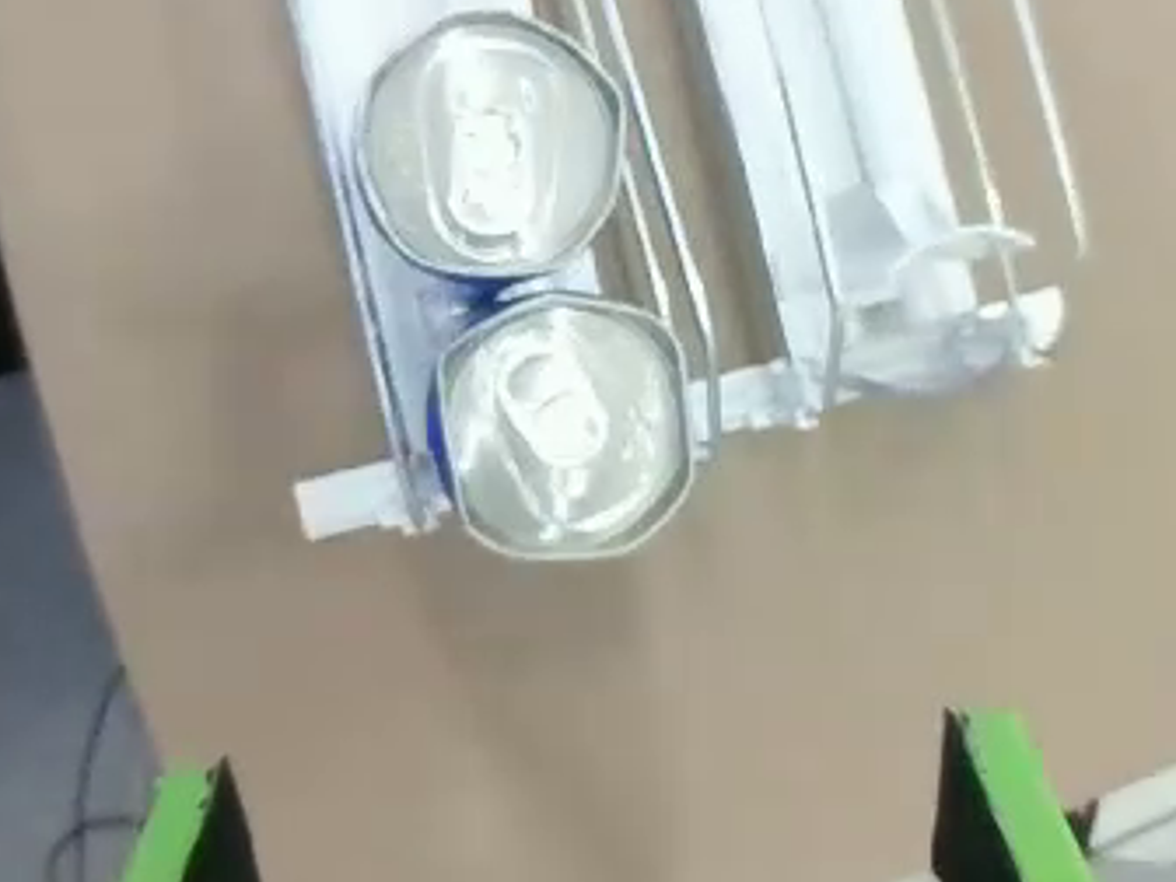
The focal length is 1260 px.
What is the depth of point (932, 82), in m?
0.384
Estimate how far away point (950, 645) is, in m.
0.396
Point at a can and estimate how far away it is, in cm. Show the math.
Location: (558, 400)
Endpoints: (563, 295), (563, 558)
Apparent span = 558 - 295 = 263 px
Physical span ≈ 4.9 cm
Depth = focal length × physical span / apparent span = 1260 × 4.9 / 263 = 23.5 cm
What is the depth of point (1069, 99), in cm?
39.2
